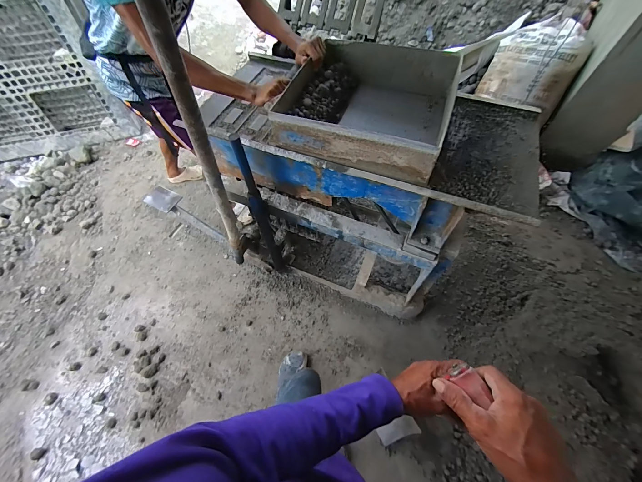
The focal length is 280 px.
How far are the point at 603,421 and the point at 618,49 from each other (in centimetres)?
175.8

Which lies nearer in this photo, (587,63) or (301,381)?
(301,381)

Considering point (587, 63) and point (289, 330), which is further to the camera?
point (587, 63)

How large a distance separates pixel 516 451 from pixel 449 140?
81.9 cm

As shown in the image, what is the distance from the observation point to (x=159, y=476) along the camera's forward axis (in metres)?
0.231

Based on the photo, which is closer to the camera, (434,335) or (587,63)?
(434,335)

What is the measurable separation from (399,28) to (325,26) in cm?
168.0

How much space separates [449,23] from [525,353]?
237.0 centimetres

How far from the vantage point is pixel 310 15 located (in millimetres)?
1085

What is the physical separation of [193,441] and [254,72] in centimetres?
123.8

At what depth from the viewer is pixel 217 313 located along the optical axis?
146.4cm

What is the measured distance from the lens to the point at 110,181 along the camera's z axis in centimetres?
204.1

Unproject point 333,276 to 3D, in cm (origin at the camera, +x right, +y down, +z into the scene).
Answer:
(7.2, 19.8, 152.8)

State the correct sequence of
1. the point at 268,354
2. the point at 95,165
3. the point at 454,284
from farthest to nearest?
1. the point at 95,165
2. the point at 454,284
3. the point at 268,354

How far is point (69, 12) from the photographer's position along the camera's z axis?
1799mm

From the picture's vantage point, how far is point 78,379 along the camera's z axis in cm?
133.3

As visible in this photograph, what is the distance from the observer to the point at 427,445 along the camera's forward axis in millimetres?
1160

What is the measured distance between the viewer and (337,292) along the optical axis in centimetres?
148.7

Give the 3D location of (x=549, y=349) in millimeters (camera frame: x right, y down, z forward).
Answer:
(892, 424, 1078)

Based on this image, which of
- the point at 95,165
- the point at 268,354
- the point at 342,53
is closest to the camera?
the point at 342,53

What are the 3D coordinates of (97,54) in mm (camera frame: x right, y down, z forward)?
(-784, -654, 968)

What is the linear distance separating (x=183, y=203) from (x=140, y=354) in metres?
0.948

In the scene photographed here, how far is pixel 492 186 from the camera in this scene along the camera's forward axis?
76.0 cm
